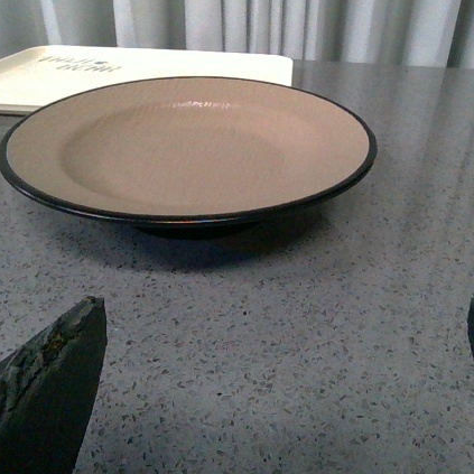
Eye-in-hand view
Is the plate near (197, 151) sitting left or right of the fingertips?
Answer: left
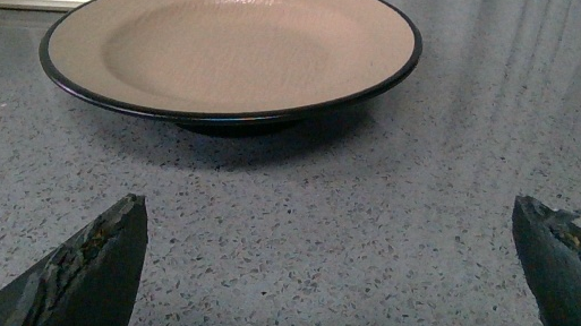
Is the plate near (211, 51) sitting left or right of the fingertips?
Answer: left
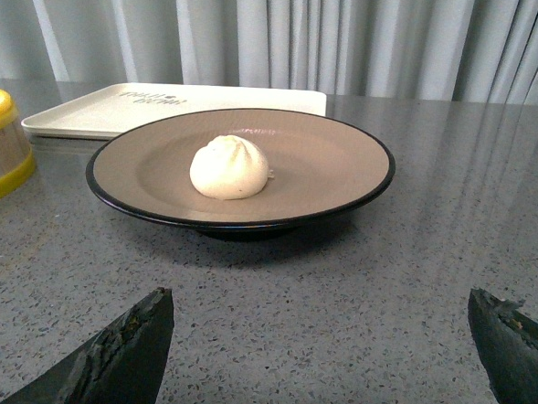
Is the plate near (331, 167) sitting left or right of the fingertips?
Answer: right
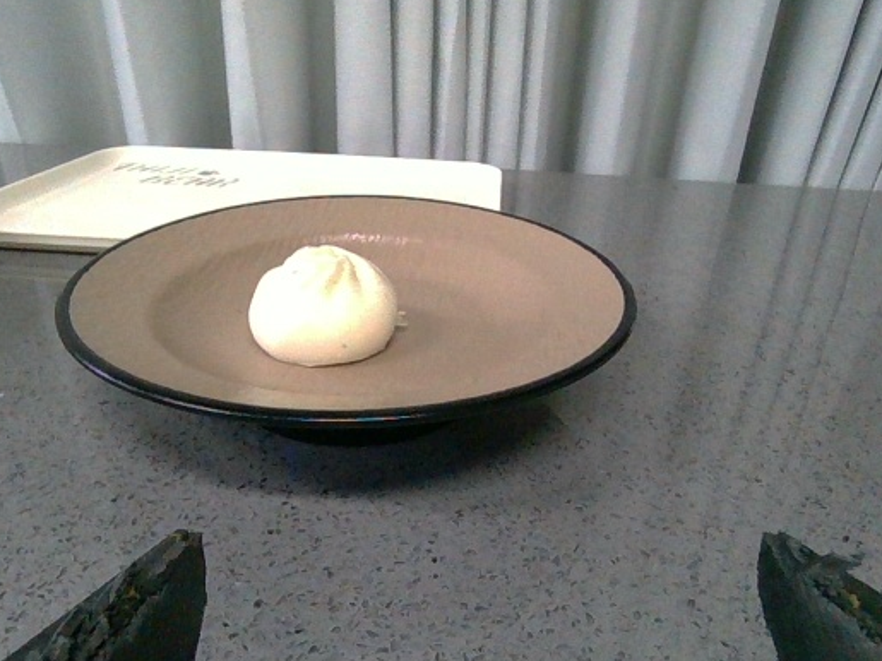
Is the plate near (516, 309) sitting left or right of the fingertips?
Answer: right
